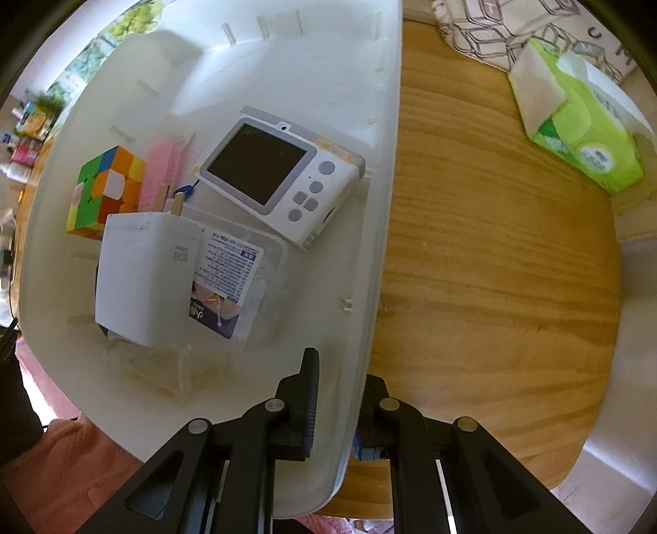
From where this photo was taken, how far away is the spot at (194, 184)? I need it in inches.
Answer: 5.5 inches.
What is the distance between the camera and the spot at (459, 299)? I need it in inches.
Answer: 5.7 inches.
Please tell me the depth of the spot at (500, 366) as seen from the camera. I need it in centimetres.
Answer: 13.8 centimetres.
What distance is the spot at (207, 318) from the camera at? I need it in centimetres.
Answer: 13.2 centimetres.
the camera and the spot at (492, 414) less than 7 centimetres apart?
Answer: No.
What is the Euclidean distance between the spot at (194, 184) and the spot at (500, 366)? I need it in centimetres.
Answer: 23.7 centimetres.
